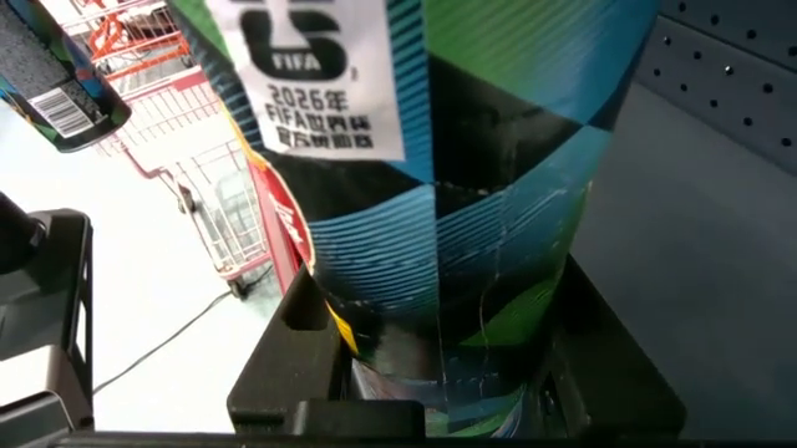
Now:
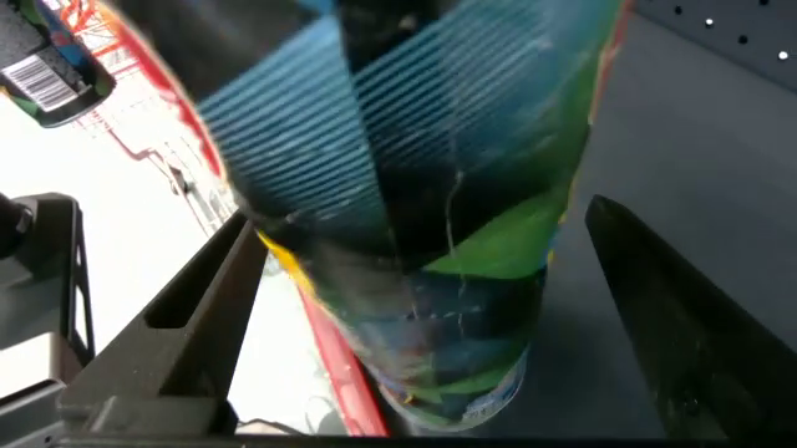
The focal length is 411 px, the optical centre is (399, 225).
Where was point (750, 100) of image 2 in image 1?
[749, 179]
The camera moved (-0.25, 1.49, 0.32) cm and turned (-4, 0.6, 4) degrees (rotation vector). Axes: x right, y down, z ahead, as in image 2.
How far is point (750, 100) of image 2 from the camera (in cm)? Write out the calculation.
In image 1: (749, 179)
Lens distortion: small
With the camera's turn undone = (749, 179) rotated by (4, -0.6, -4) degrees = (741, 126)
Parallax in y = 126 − 100 = 26 px
Pixels from centre = 126 − 225 = -99 px
Depth = (focal length × move down − pixels from centre × move ahead) / parallax = (411 × 1.49 − (-99) × 0.32) / 26 = (612.39 − (-31.68)) / 26 = 644.07 / 26 = 24.8 cm
